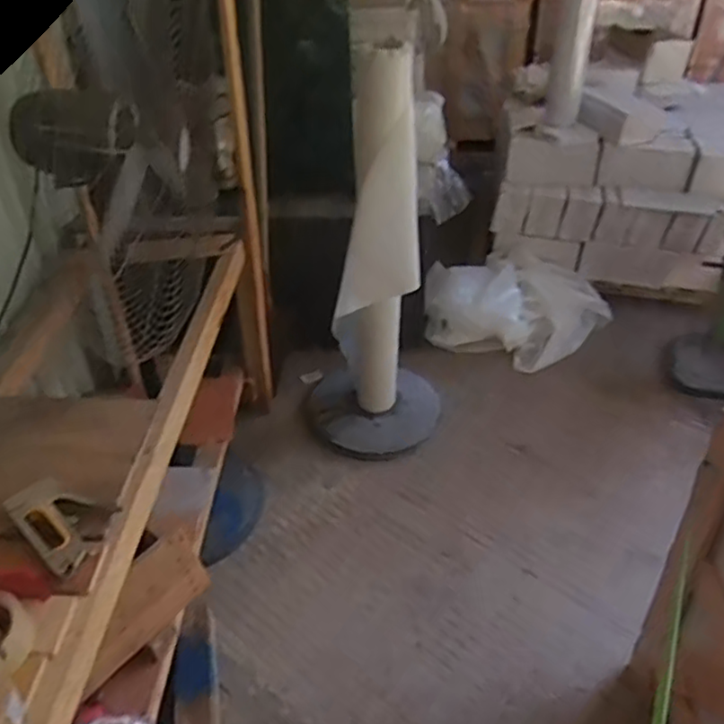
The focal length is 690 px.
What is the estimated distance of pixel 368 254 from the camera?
1.766 metres

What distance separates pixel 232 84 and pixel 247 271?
0.497 m

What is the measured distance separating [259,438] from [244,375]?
0.204 meters

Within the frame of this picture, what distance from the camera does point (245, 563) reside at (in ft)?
5.800

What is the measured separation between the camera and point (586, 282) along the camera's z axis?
2790 mm

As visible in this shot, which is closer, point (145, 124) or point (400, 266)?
point (145, 124)

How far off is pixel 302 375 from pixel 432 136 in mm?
992

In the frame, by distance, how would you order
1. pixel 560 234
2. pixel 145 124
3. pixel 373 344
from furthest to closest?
pixel 560 234 → pixel 373 344 → pixel 145 124

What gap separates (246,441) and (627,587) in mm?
1113

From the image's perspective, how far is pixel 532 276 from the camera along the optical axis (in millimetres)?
2829

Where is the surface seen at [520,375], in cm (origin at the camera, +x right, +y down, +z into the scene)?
(56.1, 4.6, 242.4)

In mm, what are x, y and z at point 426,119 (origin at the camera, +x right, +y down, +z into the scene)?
(227, -860, 2424)

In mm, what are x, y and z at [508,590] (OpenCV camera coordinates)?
(363, 565, 1693)

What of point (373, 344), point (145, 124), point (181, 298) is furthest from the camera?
point (373, 344)

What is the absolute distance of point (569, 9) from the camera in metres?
2.567

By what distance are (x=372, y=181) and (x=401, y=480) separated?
34.07 inches

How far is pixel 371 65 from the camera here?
1.530 meters

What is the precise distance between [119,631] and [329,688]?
51.0cm

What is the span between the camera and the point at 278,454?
2.084 metres

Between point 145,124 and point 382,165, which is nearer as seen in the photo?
point 145,124

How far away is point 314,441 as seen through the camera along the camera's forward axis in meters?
2.163

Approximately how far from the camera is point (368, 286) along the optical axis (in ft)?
5.957

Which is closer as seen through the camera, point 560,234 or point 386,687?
point 386,687
